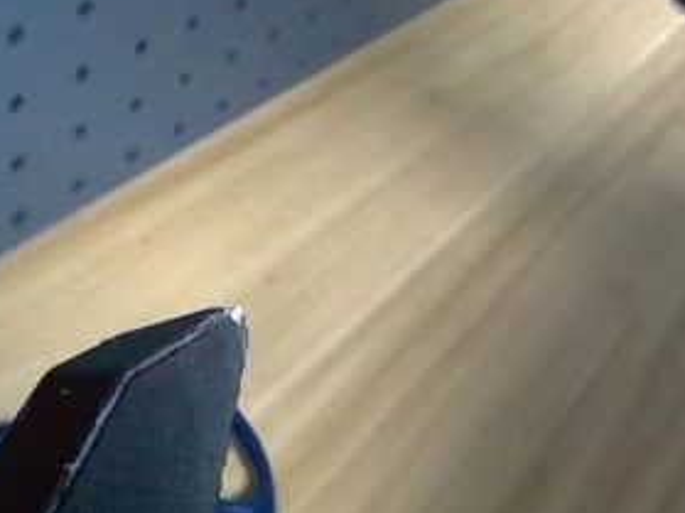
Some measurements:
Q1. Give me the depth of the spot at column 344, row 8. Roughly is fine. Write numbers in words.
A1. forty-three centimetres

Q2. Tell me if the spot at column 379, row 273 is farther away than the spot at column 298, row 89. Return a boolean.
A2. false

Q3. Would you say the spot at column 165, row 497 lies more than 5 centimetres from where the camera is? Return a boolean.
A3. true

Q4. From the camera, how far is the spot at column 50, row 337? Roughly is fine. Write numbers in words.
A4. thirty-three centimetres

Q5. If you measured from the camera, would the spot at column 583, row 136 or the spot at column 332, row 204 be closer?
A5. the spot at column 332, row 204

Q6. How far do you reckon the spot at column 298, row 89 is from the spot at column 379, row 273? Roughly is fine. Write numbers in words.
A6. eleven centimetres

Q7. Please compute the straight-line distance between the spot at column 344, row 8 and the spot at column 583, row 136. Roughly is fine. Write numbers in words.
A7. thirteen centimetres

